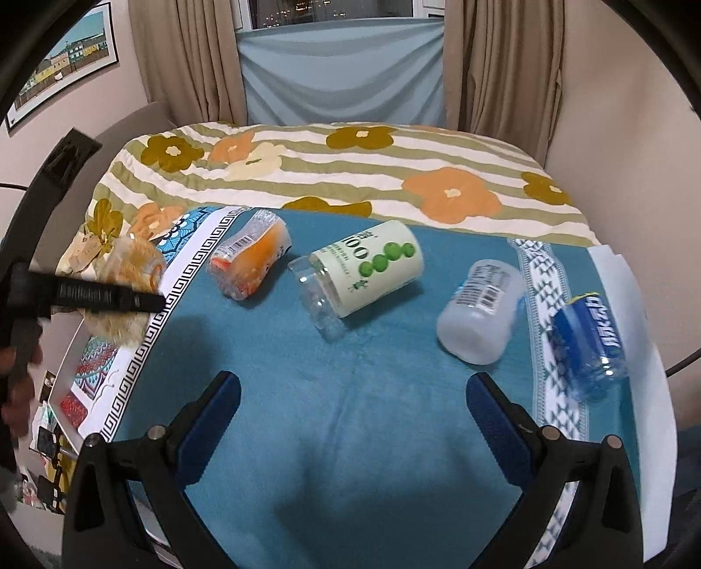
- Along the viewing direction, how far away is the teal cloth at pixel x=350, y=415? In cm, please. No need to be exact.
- Its depth is about 20cm.
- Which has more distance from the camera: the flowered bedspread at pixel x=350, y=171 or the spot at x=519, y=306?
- The flowered bedspread at pixel x=350, y=171, by depth.
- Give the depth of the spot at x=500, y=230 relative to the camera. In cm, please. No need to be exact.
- Depth: 58cm.
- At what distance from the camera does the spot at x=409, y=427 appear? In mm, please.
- 190mm.
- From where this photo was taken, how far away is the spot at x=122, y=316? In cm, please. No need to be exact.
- Roughly 14cm from the viewpoint.
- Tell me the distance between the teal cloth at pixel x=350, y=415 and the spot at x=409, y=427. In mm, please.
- Just about 47mm.
